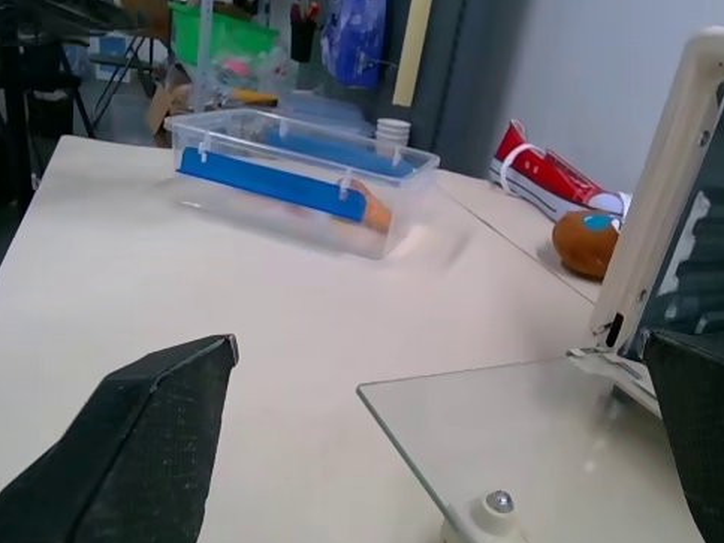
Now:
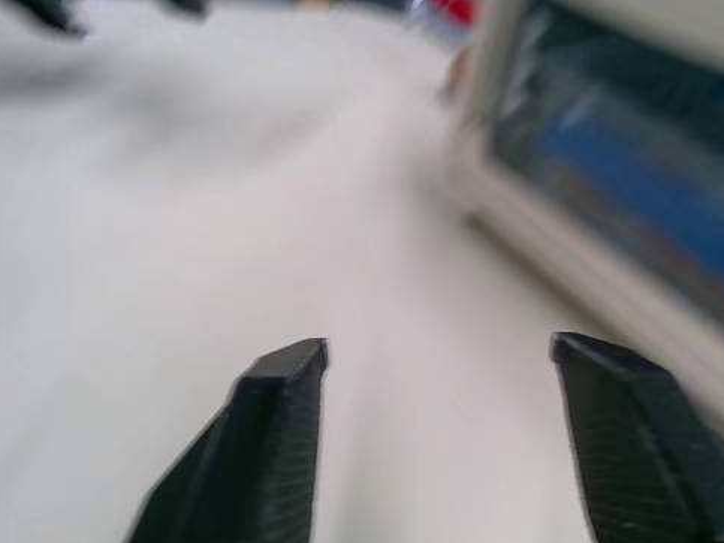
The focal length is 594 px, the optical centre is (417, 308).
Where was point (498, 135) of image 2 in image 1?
[652, 309]
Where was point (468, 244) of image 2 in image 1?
[614, 427]
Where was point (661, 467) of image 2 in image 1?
on the gripper
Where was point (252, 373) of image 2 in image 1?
on the gripper
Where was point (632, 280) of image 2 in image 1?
out of view
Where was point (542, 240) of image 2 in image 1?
out of view
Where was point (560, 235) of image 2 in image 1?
out of view
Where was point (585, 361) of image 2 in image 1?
on the gripper
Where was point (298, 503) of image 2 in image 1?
on the gripper
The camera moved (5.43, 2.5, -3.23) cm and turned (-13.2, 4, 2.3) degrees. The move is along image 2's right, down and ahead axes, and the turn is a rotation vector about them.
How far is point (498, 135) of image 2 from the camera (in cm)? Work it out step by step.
Match in image 1: (652, 309)
Lens distortion: small
Corrected for the turn = (652, 309) rotated by (13.2, -4, -2.3) degrees = (608, 163)
Shift in x = 608 - 498 = 110 px
Pixels from centre = 608 - 417 = 191 px
Depth = (focal length * move right - pixels from centre * move ahead) / shift = (594 * 5.43 - 191 * (-3.23)) / 110 = (3225.42 - (-616.93)) / 110 = 3842.35 / 110 = 34.9 cm
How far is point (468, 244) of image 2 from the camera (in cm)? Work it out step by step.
Match in image 1: (614, 427)
Lens distortion: small
Corrected for the turn = (614, 427) rotated by (13.2, -4, -2.3) degrees = (568, 281)
Shift in x = 568 - 468 = 100 px
Pixels from centre = 568 - 417 = 151 px
Depth = (focal length * move right - pixels from centre * move ahead) / shift = (594 * 5.43 - 151 * (-3.23)) / 100 = (3225.42 - (-487.73)) / 100 = 3713.15 / 100 = 37.1 cm
